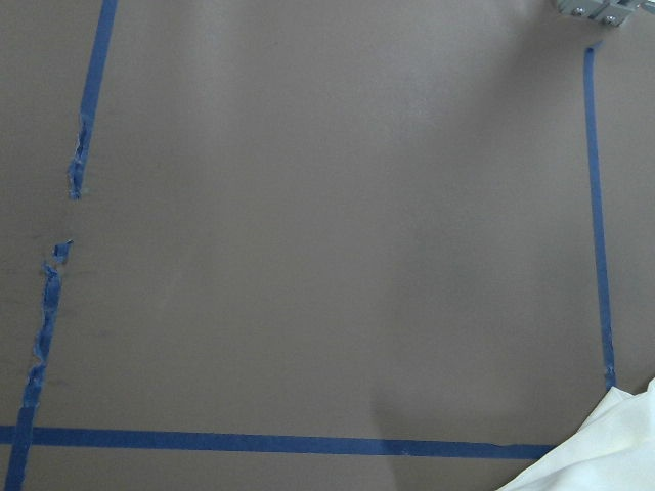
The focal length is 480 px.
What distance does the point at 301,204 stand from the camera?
339mm

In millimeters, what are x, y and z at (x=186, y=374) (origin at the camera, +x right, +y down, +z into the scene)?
(-88, 79, 297)

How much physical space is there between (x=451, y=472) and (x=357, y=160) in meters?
0.228

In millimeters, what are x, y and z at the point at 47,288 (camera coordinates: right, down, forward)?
(-171, 25, 291)

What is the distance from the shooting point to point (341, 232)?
34.1 centimetres

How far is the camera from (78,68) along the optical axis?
1.064ft

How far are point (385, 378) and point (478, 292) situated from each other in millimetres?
97

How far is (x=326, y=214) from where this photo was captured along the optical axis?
1.121ft

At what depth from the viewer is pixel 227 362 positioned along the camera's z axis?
30.4 centimetres

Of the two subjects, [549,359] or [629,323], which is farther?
[629,323]

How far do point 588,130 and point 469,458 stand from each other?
0.291 m

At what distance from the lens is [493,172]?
381 millimetres

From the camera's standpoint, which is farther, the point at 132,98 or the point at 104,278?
the point at 132,98

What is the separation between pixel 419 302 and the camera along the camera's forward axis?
34.2 centimetres

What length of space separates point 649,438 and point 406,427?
0.191m

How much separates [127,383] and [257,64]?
0.239 meters

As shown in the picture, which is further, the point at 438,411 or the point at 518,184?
the point at 518,184

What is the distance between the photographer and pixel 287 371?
31.1 cm

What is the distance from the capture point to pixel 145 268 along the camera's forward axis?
1.004 feet

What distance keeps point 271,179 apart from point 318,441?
179mm

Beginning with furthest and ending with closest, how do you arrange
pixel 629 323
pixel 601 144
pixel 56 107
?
pixel 601 144 > pixel 629 323 > pixel 56 107

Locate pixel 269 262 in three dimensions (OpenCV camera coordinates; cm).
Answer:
(-4.0, 1.0, 32.5)

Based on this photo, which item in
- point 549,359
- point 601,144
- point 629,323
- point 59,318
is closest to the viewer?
point 59,318
